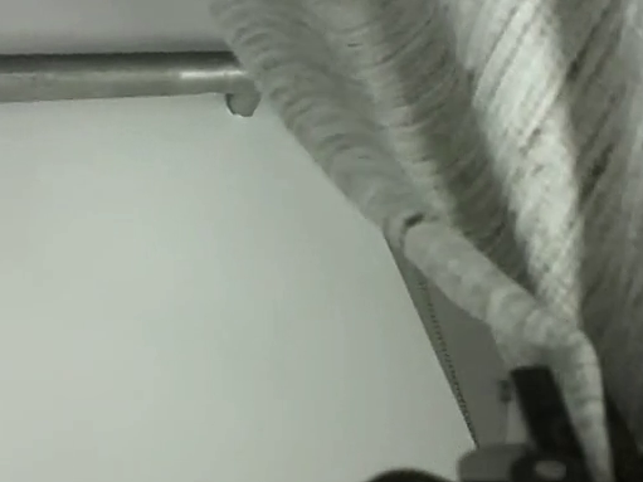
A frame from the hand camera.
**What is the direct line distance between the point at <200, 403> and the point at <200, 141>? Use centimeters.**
30.0

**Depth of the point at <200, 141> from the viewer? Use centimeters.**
102.1

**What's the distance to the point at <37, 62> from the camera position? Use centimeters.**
93.4

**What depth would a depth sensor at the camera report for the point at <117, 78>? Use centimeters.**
98.8

